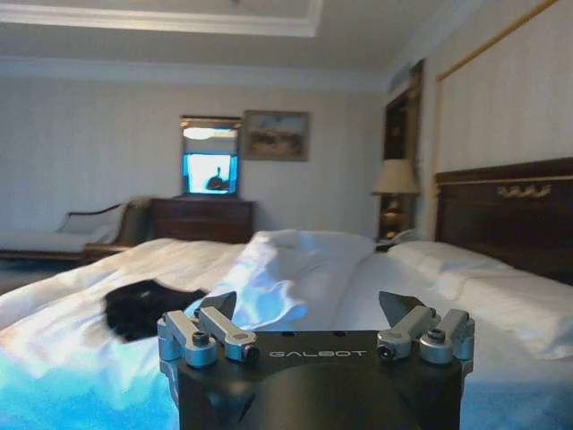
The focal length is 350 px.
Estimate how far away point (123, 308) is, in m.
0.965
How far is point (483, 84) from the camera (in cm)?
221.2
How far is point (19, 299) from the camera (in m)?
1.085
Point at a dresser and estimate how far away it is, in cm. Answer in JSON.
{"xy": [185, 219], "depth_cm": 393.4}
